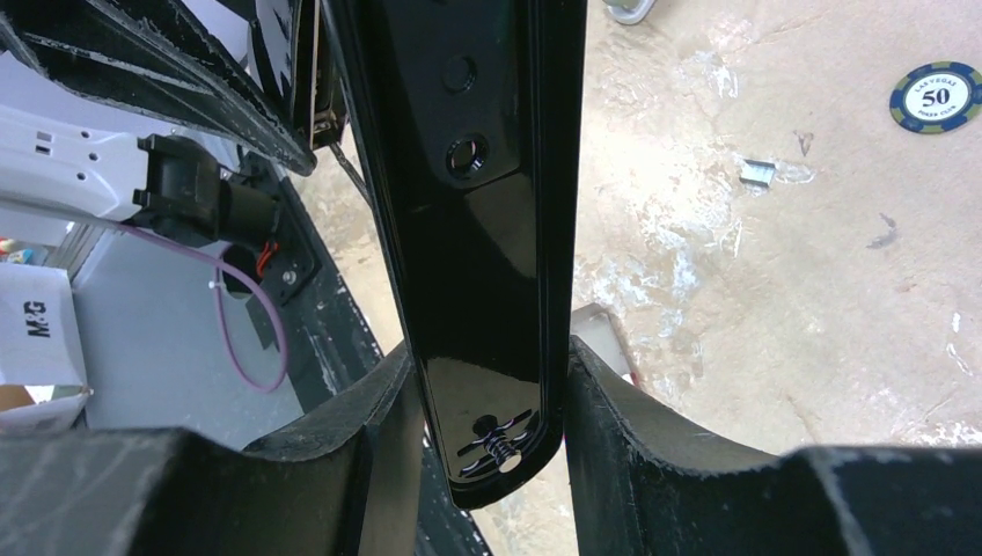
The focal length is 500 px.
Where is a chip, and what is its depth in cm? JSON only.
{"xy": [936, 96], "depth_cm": 27.2}
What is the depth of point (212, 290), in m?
0.603
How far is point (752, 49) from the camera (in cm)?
32.7
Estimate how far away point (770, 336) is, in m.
0.301
